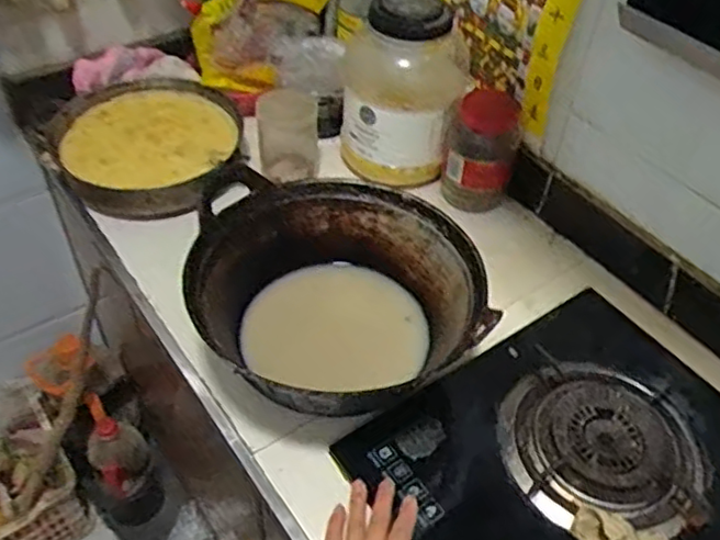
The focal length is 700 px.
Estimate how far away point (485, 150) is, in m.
0.933
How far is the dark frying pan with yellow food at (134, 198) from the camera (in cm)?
100.8
